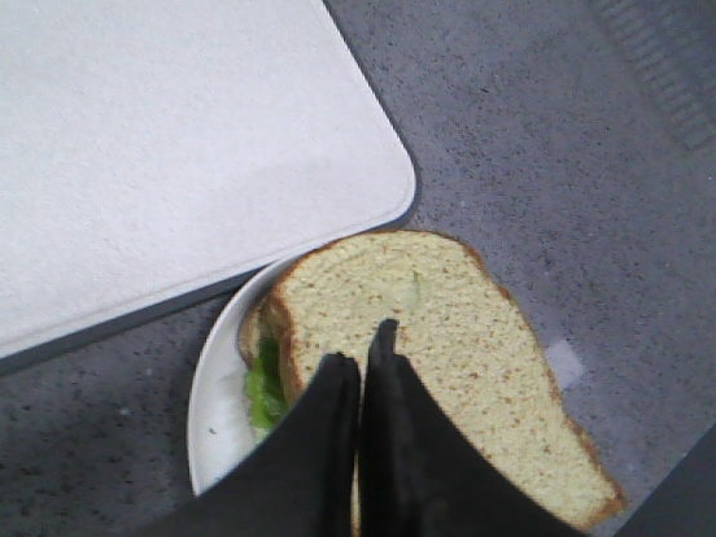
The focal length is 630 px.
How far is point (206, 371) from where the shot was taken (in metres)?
0.26

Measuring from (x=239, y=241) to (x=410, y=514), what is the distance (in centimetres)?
24.0

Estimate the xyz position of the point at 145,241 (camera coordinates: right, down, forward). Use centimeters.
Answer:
(-9.2, -1.2, 28.0)

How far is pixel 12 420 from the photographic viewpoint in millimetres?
237

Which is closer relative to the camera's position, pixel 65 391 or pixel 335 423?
pixel 335 423

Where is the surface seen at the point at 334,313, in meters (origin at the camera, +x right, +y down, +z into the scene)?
(-0.009, 0.018, 0.252)

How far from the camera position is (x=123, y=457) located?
24.8 centimetres

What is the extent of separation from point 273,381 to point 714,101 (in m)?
0.57

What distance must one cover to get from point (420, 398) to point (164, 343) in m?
0.19

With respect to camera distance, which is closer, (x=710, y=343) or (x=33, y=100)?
(x=33, y=100)

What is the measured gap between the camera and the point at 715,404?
430 mm

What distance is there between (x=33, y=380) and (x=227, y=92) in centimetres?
17.0

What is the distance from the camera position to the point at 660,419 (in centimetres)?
39.9

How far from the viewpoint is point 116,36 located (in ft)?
1.04

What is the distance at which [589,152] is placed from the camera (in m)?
0.49

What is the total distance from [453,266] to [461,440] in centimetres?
19.4

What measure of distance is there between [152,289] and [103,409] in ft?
0.17

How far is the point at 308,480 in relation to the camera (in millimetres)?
76

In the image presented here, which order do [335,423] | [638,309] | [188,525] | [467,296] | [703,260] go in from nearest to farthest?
[188,525] → [335,423] → [467,296] → [638,309] → [703,260]

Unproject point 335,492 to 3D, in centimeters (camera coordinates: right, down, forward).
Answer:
(-0.3, 2.7, 7.9)

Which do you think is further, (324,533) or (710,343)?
(710,343)

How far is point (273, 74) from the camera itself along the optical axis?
354mm

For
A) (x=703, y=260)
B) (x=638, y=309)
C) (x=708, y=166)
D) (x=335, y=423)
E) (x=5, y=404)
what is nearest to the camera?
(x=335, y=423)
